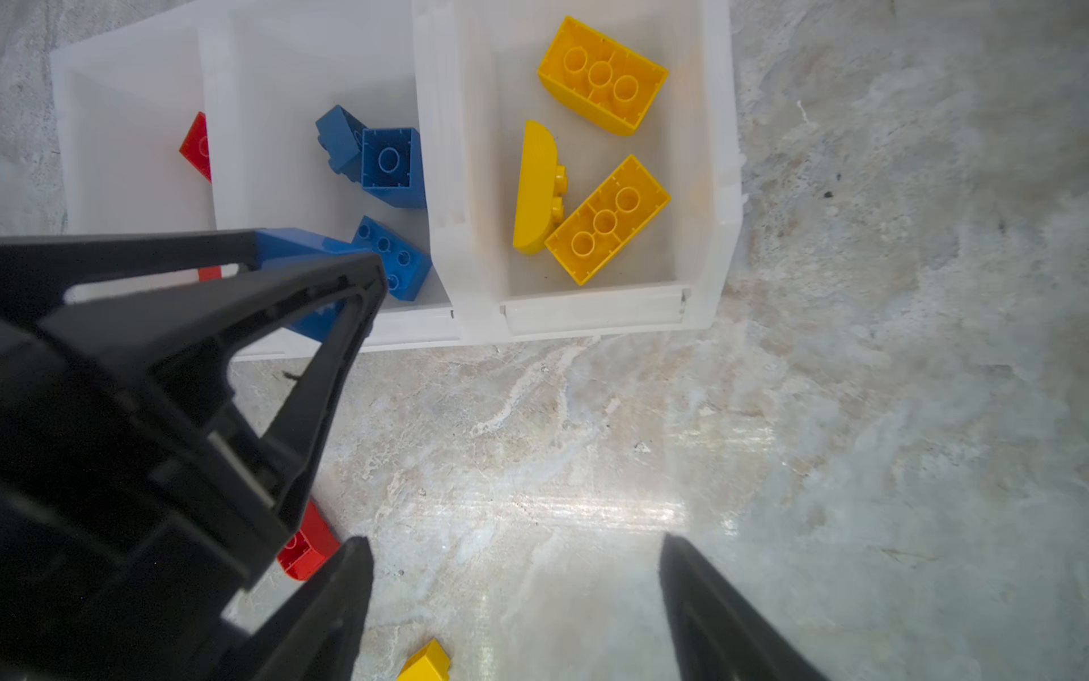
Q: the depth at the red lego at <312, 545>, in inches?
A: Approx. 10.5 inches.
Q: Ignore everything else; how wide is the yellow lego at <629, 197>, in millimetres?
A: Approx. 33 millimetres.
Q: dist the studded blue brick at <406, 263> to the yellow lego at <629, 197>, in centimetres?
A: Approx. 14.0 centimetres.
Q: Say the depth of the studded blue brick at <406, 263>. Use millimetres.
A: Approx. 242 millimetres.
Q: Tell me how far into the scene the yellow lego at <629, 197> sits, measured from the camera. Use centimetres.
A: Approx. 21.2 centimetres.
